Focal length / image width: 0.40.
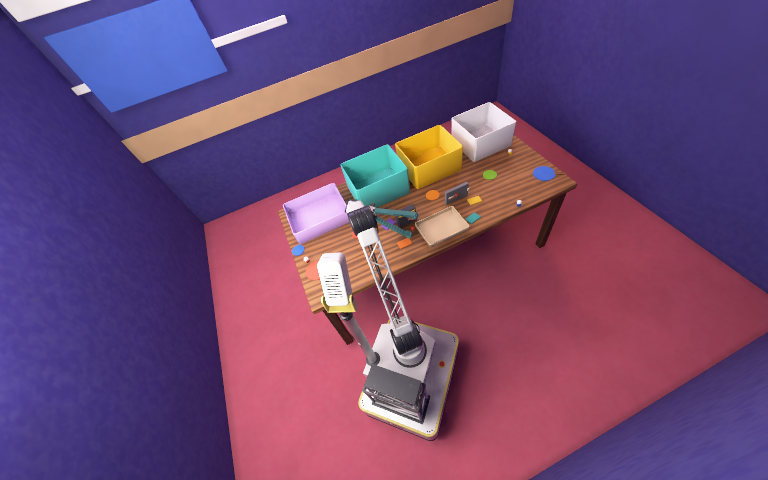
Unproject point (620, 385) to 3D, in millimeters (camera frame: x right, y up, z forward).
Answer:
(1562, -961, 2152)

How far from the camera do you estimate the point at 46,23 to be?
2.138 m

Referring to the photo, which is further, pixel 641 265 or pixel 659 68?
pixel 641 265

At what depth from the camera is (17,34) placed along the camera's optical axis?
2.060m

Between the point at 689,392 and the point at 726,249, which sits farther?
the point at 726,249

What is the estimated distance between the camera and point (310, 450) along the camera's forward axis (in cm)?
220.5

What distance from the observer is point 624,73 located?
2607 millimetres

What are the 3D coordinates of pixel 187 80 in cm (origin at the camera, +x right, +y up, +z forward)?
(-157.6, 127.9, 261.3)

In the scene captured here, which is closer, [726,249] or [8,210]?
[8,210]

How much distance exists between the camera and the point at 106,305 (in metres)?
1.767

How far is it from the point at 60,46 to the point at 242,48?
1.155m

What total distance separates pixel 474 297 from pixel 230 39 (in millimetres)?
2819

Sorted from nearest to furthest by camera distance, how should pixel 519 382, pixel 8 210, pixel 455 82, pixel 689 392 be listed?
1. pixel 8 210
2. pixel 689 392
3. pixel 519 382
4. pixel 455 82

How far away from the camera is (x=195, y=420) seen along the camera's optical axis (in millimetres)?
2050

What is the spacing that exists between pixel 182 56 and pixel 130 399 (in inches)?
93.72

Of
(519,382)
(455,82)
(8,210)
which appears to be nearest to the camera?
(8,210)

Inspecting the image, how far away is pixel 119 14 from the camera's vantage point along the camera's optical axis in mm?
2194

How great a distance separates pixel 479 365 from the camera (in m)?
2.359

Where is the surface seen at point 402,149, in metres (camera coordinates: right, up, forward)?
(0.145, 0.711, 2.561)

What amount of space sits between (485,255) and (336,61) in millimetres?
2225

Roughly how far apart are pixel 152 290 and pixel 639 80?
3907 mm

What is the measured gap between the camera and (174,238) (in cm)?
286.7

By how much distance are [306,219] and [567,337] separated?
2.111 m
